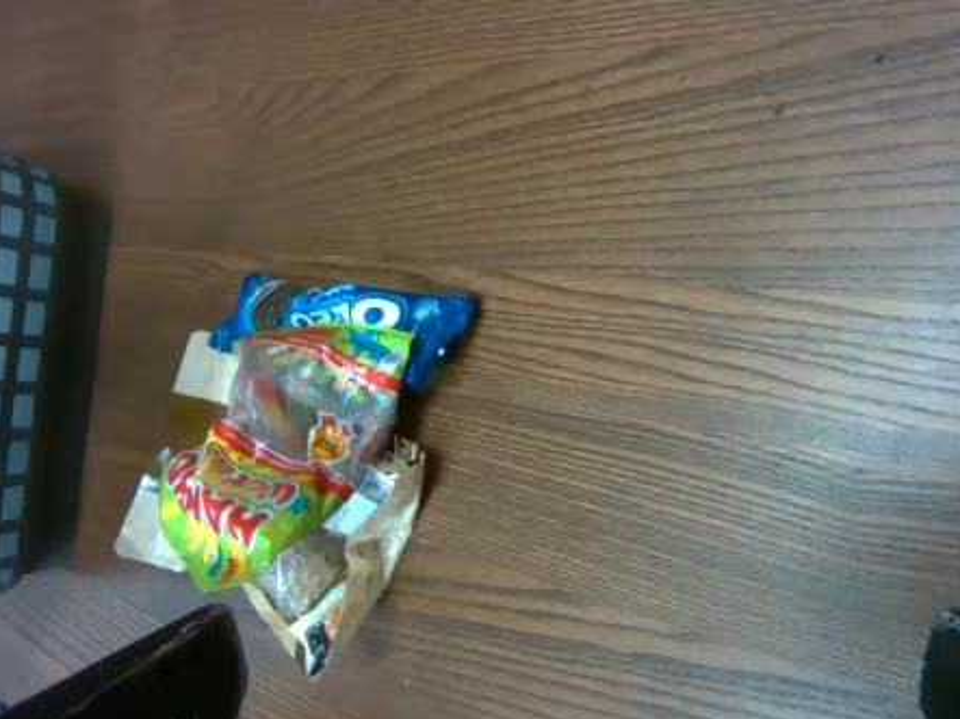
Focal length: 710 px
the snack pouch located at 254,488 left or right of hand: left
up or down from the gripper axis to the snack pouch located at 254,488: down
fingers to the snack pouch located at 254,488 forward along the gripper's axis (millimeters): 235
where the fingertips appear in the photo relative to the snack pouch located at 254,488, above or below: below
